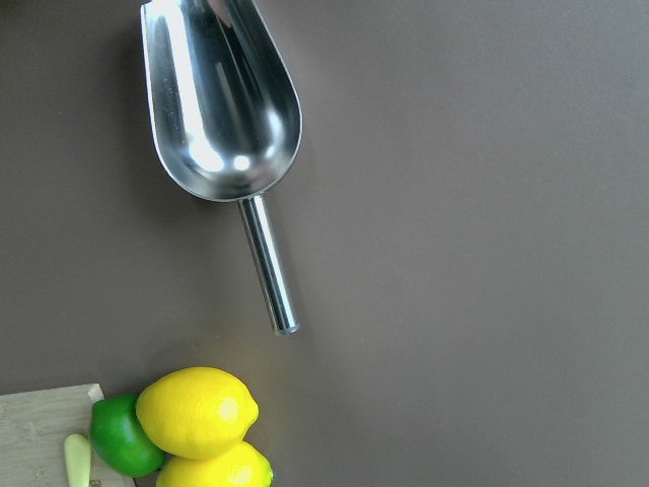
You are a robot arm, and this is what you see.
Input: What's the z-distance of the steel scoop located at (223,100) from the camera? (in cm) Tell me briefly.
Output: Looking through the camera, the steel scoop located at (223,100) is about 31.7 cm away.
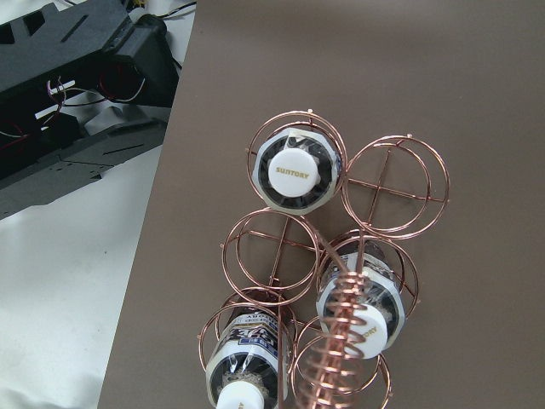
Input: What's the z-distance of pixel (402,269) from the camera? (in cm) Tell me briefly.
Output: Looking through the camera, pixel (402,269) is about 44.6 cm away.
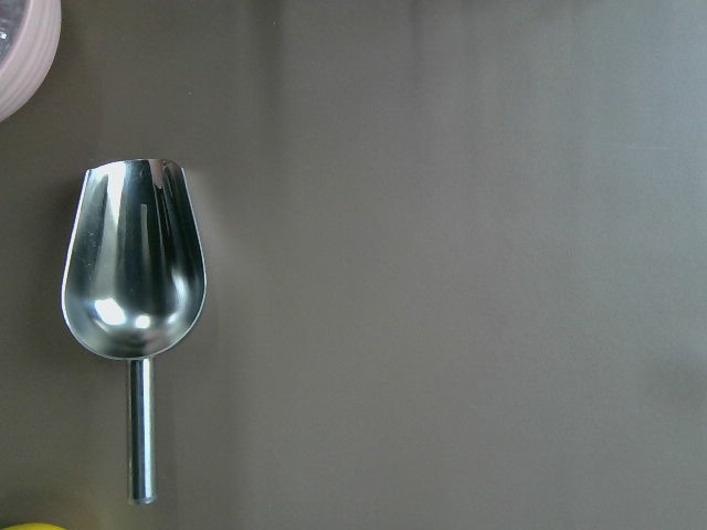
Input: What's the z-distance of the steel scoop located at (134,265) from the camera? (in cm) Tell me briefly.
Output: Looking through the camera, the steel scoop located at (134,265) is about 37.1 cm away.
